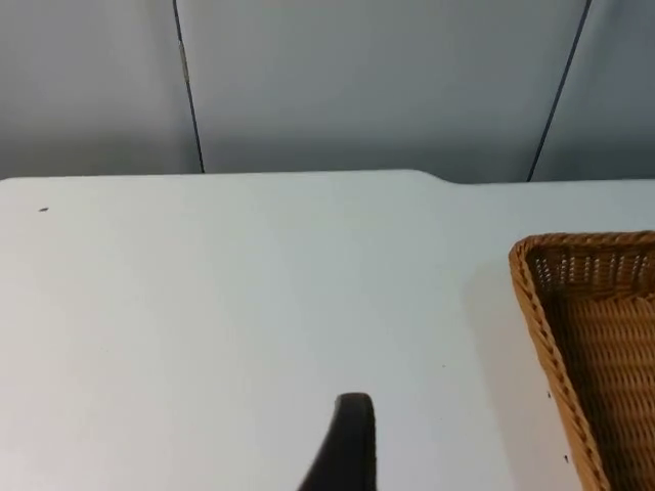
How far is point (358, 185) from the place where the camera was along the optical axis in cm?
69.4

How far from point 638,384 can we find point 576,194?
247 mm

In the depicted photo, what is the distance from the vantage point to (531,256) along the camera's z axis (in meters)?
0.553

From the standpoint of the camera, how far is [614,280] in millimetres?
572

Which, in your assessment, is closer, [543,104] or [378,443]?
[378,443]

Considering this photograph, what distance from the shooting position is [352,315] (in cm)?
56.7

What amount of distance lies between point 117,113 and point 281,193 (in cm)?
20.8

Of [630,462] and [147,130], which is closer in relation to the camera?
[630,462]

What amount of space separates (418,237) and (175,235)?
9.66 inches

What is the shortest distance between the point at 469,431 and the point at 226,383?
19.8cm

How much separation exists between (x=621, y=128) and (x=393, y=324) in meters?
0.382

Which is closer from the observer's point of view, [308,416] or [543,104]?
[308,416]

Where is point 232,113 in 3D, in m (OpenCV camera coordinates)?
(-0.110, -0.161, 0.704)

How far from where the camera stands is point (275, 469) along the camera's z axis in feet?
1.534

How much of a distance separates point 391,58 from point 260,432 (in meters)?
0.397

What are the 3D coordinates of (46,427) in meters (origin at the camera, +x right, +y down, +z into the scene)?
(-0.219, 0.131, 0.486)

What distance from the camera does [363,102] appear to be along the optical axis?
693mm

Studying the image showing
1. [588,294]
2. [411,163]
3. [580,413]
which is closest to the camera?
[580,413]

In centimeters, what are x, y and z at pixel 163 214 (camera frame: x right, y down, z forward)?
(-17.5, -4.4, 65.4)

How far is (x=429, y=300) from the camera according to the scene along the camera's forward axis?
58.2 centimetres

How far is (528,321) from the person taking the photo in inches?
20.19

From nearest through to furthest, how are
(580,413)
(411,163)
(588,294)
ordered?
(580,413) → (588,294) → (411,163)

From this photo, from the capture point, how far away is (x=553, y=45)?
643mm
